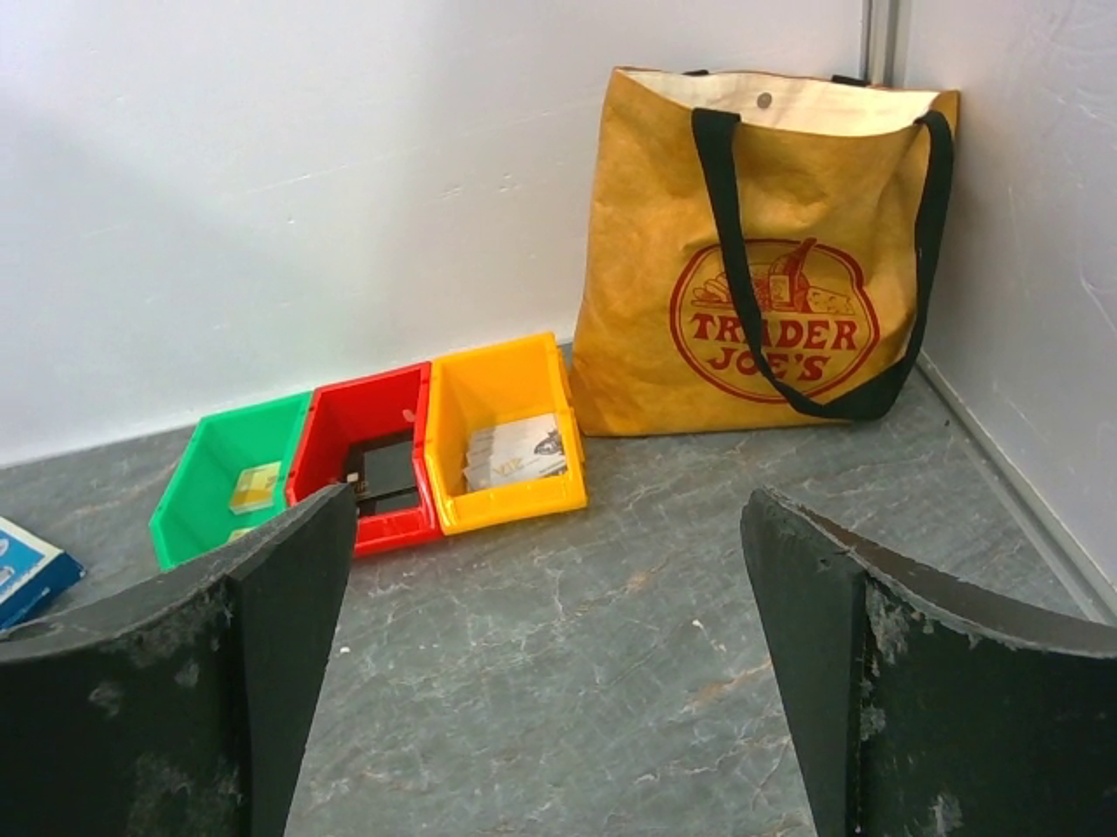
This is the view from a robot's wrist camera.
Q: In the camera view, which way is the yellow bin near [507, 382] from the green bin near [196, 518]: left or right?
A: right
Q: From what you can see, is the yellow bin near [507, 382] too wide to fit between fingers opened to 20 cm? Return a boolean.
A: false
Q: Tell me if the yellow bin near [507, 382] is up or down from the green bin near [196, 518] in this photo.
A: up
